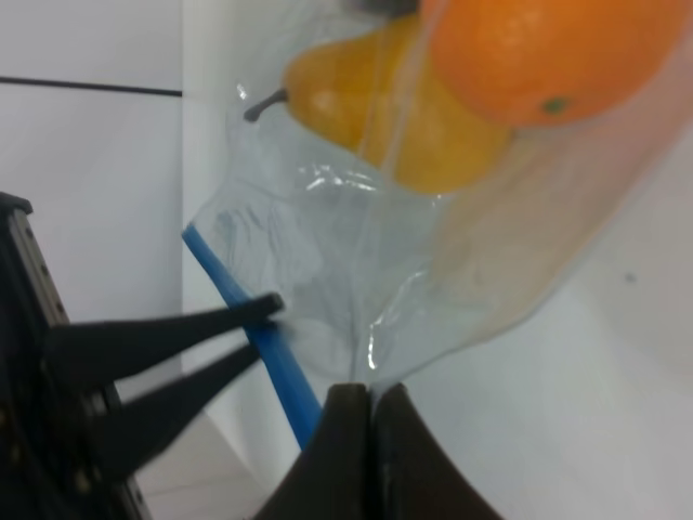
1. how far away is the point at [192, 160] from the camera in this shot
71.2 cm, roughly.
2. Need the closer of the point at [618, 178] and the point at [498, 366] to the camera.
Going with the point at [618, 178].
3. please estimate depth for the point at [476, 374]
Its depth is about 28.7 cm.
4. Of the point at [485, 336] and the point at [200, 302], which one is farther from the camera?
The point at [200, 302] is further away.
